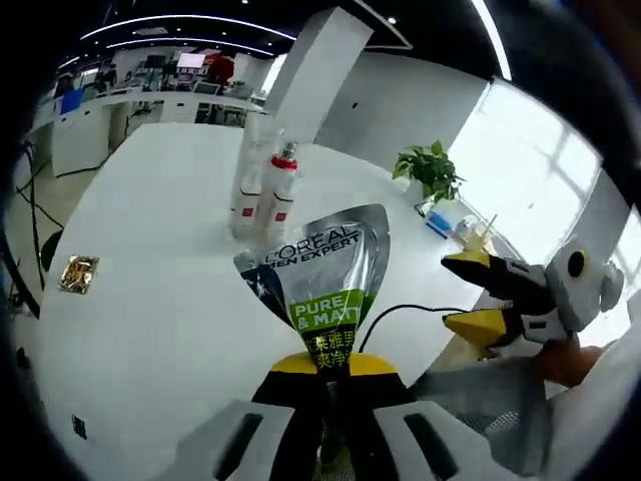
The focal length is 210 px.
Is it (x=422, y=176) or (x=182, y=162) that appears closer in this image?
(x=182, y=162)

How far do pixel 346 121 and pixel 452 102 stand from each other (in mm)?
1695

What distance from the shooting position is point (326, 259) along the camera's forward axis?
11.3cm

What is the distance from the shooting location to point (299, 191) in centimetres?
53.8

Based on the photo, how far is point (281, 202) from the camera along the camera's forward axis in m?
0.301

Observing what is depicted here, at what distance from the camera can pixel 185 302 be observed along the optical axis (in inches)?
7.77

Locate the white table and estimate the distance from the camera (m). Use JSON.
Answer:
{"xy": [150, 301], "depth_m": 0.171}

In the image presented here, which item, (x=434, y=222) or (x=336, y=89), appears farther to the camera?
(x=336, y=89)

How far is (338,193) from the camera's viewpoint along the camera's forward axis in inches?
25.36

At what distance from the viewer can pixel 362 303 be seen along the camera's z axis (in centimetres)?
10.2

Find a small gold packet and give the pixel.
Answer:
[79, 273]

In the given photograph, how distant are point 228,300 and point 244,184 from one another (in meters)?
0.156

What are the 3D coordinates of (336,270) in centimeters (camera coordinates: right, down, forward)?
(0.3, 0.9, 10.9)

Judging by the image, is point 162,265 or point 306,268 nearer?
point 306,268

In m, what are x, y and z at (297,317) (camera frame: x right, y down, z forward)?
(-0.016, 0.031, 0.098)

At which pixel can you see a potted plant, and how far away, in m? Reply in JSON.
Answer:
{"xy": [431, 170], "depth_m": 0.939}

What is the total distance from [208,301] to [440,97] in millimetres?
3055

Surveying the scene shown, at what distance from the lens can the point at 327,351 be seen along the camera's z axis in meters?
0.089

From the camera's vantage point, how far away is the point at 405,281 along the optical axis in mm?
434

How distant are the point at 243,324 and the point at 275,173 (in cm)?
21.5
